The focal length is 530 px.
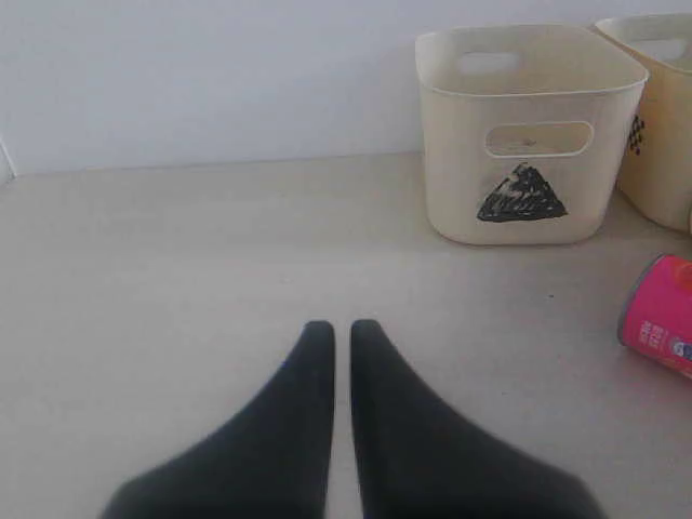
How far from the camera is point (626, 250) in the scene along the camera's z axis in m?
0.471

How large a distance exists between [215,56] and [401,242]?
0.316 meters

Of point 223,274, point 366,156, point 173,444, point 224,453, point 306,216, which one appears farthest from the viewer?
point 366,156

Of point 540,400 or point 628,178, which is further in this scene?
point 628,178

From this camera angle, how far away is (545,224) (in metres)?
0.464

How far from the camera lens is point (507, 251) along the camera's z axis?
483 millimetres

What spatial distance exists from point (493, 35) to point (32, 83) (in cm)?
54.0

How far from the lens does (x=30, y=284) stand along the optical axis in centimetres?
49.4

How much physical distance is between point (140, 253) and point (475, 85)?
16.44 inches

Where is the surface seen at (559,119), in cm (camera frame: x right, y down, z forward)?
(16.2, -8.7, 40.3)

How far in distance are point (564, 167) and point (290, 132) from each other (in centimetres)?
35.4

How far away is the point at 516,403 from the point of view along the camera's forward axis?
33.8cm

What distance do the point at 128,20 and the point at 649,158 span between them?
21.76 inches

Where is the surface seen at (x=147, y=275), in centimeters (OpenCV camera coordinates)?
(-18.1, 3.6, 49.3)

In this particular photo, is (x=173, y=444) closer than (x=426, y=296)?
Yes

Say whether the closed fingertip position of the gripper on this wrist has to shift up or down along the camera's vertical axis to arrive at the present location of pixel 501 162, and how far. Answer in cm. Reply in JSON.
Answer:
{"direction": "up", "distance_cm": 9.1}

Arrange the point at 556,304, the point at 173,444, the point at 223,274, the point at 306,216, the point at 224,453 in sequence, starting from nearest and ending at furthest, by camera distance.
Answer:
the point at 224,453 → the point at 173,444 → the point at 556,304 → the point at 223,274 → the point at 306,216

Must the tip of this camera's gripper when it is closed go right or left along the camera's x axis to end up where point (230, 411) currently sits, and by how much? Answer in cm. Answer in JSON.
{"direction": "left", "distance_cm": 7.6}

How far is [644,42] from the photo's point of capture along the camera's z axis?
59.4cm

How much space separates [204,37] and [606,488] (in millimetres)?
567

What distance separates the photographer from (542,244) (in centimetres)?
48.7

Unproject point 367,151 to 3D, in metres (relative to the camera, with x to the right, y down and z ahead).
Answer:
(0.030, -0.108, 0.687)

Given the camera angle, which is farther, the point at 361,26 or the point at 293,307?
the point at 361,26

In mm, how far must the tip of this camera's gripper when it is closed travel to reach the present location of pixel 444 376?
259

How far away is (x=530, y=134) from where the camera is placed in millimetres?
613

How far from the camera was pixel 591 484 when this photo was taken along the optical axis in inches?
11.40

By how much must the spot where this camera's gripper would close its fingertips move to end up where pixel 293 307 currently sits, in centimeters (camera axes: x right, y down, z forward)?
(-4.3, 2.7, 31.8)
